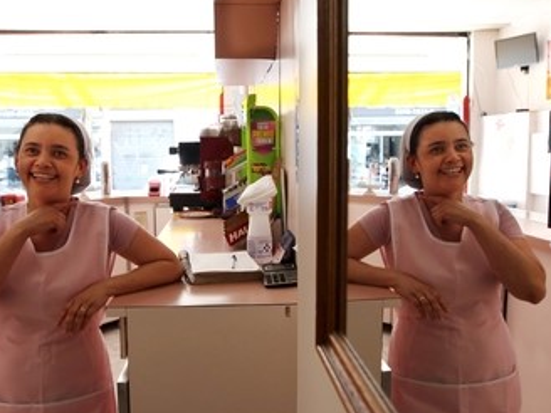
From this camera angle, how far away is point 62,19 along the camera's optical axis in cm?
494

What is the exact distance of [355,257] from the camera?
946 mm

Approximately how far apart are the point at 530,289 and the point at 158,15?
4.76 m

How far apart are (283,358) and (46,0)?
3.61m

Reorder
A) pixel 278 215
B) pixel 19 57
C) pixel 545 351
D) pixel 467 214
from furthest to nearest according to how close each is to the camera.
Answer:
pixel 19 57
pixel 278 215
pixel 467 214
pixel 545 351

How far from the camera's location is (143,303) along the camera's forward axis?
1.60 meters

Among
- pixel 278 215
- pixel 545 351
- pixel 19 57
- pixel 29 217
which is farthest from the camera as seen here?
pixel 19 57

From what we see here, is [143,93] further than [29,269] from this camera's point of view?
Yes

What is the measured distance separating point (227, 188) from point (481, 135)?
2711 millimetres

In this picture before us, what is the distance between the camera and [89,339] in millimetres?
1568

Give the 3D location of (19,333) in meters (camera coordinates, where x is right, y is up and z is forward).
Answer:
(-0.65, -0.32, 1.48)

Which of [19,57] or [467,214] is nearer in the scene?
[467,214]

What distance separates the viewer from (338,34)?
37.3 inches

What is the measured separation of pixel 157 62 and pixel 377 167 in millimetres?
5182

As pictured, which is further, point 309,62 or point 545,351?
point 309,62

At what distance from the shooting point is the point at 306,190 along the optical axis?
4.00 ft

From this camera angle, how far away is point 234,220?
2.36 m

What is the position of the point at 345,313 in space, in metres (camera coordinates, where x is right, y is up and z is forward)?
(0.12, -0.18, 1.02)

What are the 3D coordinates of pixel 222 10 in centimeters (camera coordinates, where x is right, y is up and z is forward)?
(-24, 87, 271)

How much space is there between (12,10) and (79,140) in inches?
138

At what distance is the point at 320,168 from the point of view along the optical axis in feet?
3.36

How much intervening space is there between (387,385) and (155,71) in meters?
5.33

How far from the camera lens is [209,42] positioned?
5626 mm
